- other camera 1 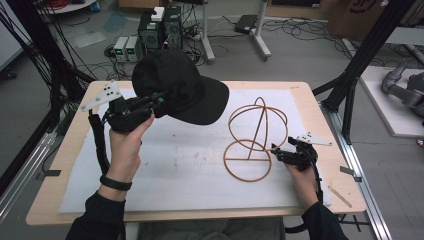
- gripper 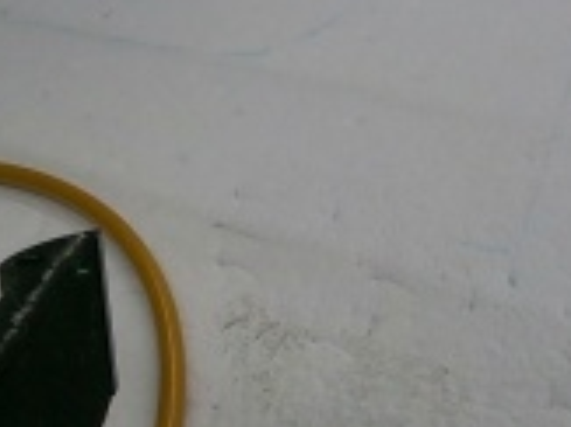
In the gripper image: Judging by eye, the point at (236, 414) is 0.139 metres from the camera.
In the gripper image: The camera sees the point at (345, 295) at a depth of 0.157 metres.
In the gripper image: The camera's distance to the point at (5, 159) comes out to 0.201 metres.
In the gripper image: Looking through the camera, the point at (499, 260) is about 0.159 metres away.
